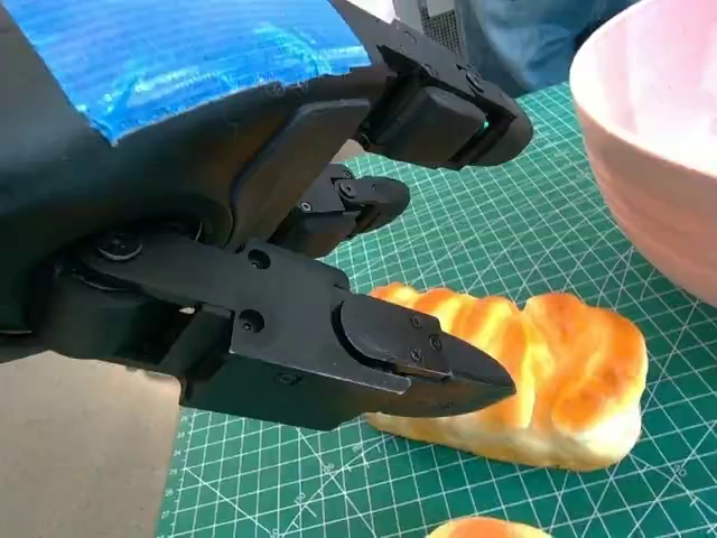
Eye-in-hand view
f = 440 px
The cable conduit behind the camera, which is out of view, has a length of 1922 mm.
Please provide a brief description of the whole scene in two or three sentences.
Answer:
A black robotic hand with a patch of blue tape extends over a green cutting mat marked with white grid lines. A golden-brown, bread-like loaf lies on the mat, with part of a similar item at the bottom edge and a pink bowl at the right. Blue fabric resembling denim is visible in the background.
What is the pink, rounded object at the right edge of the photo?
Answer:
It appears to be a pink bowl.
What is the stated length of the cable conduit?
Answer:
The cable conduit is 1922 mm long.
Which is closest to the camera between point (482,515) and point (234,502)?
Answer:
point (482,515)
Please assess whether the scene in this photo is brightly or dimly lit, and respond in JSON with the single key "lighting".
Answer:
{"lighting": "bright"}
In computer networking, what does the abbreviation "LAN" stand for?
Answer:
Local area network.
